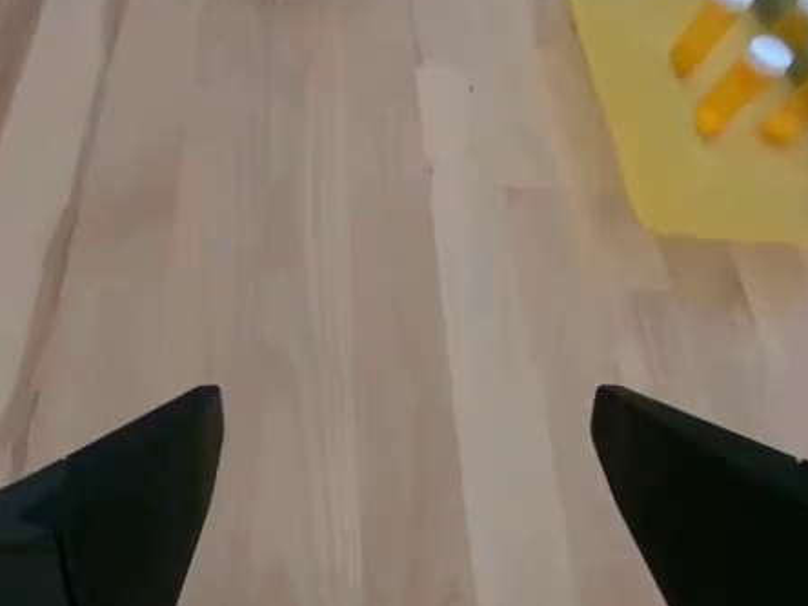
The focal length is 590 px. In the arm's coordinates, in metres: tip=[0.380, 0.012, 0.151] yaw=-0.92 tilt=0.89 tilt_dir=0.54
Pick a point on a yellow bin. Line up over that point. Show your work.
Yellow bin: at (730, 188)
Where the gripper would land: (324, 540)
Offset right in the image ≈ 0.207 m
Offset up in the image ≈ 0.171 m
Image right, in the arm's axes = (cos(yaw), sin(yaw)) = (cos(-0.92), sin(-0.92)) = (0.606, -0.796)
Image up, in the arm's axes = (-sin(yaw), cos(yaw)) = (0.796, 0.606)
Move = offset right × image right + offset up × image up = 0.207 × (0.606, -0.796) + 0.171 × (0.796, 0.606) = (0.262, -0.061) m
Goal = tip + move = (0.380, 0.012) + (0.262, -0.061) = (0.642, -0.049) m
Length of the move = √(0.262² + (-0.061)²) = 0.269 m
Lined up already (within 0.02 m)? 0.269 ≥ 0.02, so no
